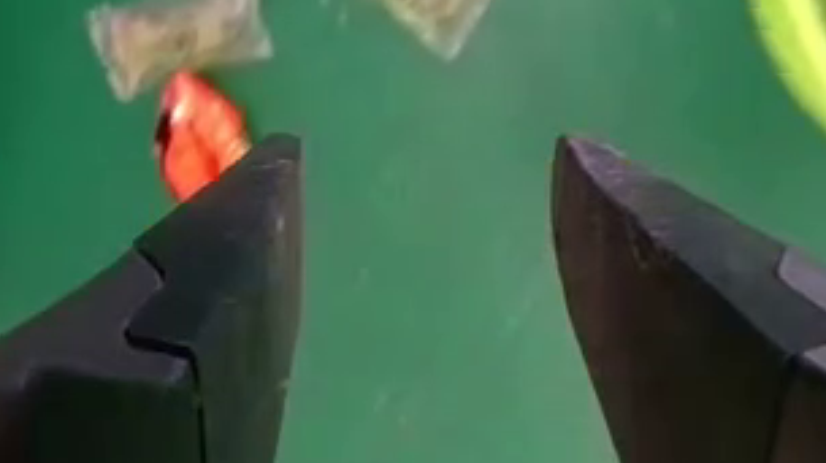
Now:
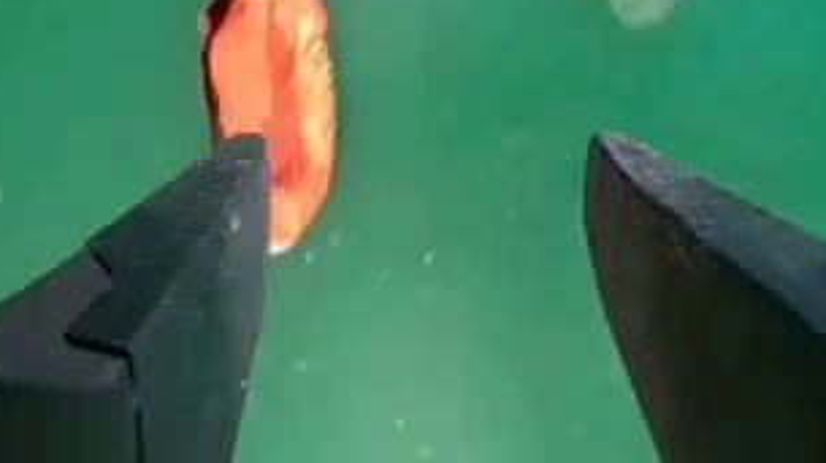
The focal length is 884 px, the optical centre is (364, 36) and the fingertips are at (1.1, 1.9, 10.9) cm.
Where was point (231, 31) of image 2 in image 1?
[174, 148]
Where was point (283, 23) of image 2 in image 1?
[203, 133]
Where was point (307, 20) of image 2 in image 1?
[223, 125]
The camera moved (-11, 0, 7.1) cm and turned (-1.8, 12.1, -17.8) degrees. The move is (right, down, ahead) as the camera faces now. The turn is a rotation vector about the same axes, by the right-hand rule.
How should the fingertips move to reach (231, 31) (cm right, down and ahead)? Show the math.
In image 1: (174, 148)
Lens distortion: small
Without the rotation = (174, 148) rotated by (1.8, -12.1, 17.8) degrees = (-54, 29)
Parallax in x = -54 - 231 = -285 px
Pixels from centre = -54 - 364 = -418 px
Depth = (focal length · move right - pixels from centre · move ahead) / parallax = (884 · (-11) - (-418) · 7.1) / (-285) = (-9724 - (-2967.8)) / (-285) = -6756.2 / (-285) = 23.7 cm
Right of the camera = (x - centre x) · depth / focal length = (231 - 364) · 23.7 / 884 = -3.6 cm
Down from the camera = (y - centre y) · depth / focal length = (31 - 36) · 23.7 / 884 = -0.1 cm
Offset = (right, down, depth) - fingertips = (-3.6, -0.1, 23.7) - (1.1, 1.9, 10.9) = (-4.7, -2.0, 12.8) cm
Would closing now pinch that exact spot? no
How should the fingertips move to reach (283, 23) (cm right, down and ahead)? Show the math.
In image 1: (203, 133)
Lens distortion: small
Without the rotation = (203, 133) rotated by (1.8, -12.1, 17.8) degrees = (-17, 23)
Parallax in x = -17 - 283 = -300 px
Pixels from centre = -17 - 364 = -381 px
Depth = (focal length · move right - pixels from centre · move ahead) / parallax = (884 · (-11) - (-381) · 7.1) / (-300) = (-9724 - (-2705.1)) / (-300) = -7018.9 / (-300) = 23.4 cm
Right of the camera = (x - centre x) · depth / focal length = (283 - 364) · 23.4 / 884 = -2.1 cm
Down from the camera = (y - centre y) · depth / focal length = (23 - 36) · 23.4 / 884 = -0.3 cm
Offset = (right, down, depth) - fingertips = (-2.1, -0.3, 23.4) - (1.1, 1.9, 10.9) = (-3.2, -2.2, 12.5) cm
Would closing now pinch that exact spot? no
